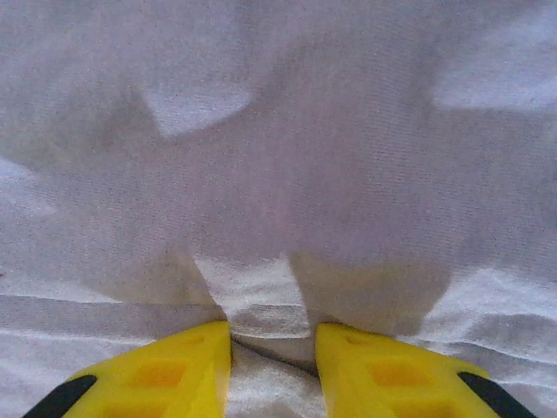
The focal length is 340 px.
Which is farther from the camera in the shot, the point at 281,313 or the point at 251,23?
the point at 281,313

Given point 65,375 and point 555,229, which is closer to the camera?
point 555,229

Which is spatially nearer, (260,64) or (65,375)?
(260,64)

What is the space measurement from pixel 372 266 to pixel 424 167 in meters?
0.023

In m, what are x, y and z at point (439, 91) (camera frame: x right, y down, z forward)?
(0.031, -0.023, 0.064)

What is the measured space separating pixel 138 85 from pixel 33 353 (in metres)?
0.095

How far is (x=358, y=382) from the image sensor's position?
0.200 ft

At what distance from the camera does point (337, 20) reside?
0.063 meters

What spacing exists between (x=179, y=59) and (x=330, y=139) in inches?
1.36

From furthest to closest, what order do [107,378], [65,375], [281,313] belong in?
1. [65,375]
2. [281,313]
3. [107,378]

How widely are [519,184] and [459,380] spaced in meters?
0.040

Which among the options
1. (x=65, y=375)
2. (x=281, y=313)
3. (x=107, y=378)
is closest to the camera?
(x=107, y=378)

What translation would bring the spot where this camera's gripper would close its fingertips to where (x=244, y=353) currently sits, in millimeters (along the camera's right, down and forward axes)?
(-9, 4, 0)

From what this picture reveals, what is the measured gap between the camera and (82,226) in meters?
0.085

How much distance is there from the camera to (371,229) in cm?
7.3

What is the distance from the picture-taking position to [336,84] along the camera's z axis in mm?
67

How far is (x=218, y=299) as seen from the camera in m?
0.086

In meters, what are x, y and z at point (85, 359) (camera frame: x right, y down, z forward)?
(-0.058, 0.046, 0.105)

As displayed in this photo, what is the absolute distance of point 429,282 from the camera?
0.073 metres

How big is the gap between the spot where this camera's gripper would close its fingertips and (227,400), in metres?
0.021

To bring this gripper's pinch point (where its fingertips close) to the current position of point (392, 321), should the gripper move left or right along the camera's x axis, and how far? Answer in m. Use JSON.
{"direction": "right", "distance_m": 0.027}

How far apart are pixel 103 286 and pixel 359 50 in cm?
8.3

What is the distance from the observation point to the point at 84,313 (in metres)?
0.099

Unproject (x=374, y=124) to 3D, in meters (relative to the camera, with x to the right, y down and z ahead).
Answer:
(0.020, -0.017, 0.068)

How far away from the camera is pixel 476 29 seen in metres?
0.060
